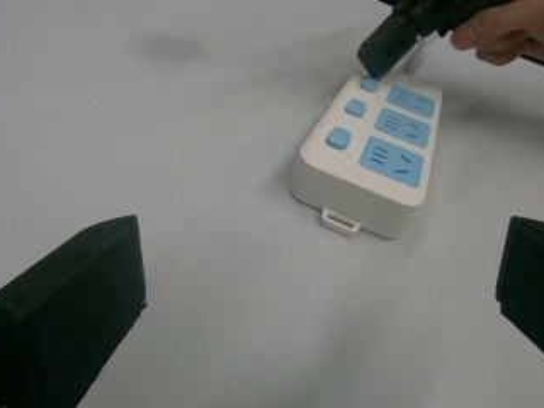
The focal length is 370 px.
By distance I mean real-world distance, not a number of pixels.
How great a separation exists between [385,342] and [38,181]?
187mm

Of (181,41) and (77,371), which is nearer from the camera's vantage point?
(77,371)

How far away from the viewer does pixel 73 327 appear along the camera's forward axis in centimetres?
6.4

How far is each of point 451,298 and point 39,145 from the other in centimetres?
23.8

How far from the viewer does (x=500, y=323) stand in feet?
0.58

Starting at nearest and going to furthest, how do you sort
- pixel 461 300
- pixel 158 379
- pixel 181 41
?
pixel 158 379 → pixel 461 300 → pixel 181 41

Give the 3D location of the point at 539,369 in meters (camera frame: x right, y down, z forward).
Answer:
(0.122, 0.076, 0.162)

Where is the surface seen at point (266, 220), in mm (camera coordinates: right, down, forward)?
(-3, 9, 199)

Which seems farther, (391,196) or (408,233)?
(408,233)

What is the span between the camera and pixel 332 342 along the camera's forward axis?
0.16m

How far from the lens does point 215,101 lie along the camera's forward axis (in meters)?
0.27

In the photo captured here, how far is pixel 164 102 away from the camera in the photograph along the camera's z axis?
0.26 metres

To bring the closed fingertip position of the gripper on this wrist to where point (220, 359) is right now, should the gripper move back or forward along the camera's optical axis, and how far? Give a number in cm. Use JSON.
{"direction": "forward", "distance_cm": 3.1}

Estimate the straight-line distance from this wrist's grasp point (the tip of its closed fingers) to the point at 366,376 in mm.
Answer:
76

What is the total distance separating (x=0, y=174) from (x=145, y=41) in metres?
0.18

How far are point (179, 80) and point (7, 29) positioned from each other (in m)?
0.14

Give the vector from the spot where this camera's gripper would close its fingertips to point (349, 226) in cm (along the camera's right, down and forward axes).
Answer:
(2.9, 0.5, 8.9)

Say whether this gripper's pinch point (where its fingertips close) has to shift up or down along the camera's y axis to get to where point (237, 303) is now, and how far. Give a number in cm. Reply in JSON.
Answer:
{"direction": "down", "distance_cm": 3.6}

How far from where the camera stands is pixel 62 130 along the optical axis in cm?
22.3

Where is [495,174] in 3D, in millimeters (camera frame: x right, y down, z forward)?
(169, -23, 272)

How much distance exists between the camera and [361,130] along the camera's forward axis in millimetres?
226

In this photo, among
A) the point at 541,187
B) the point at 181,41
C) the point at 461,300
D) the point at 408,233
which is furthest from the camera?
the point at 181,41

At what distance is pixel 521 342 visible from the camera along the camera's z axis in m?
0.17

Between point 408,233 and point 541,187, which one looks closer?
point 408,233

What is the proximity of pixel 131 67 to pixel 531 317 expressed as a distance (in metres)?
0.30

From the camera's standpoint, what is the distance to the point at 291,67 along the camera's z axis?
336 millimetres

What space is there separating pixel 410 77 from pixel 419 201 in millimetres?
157
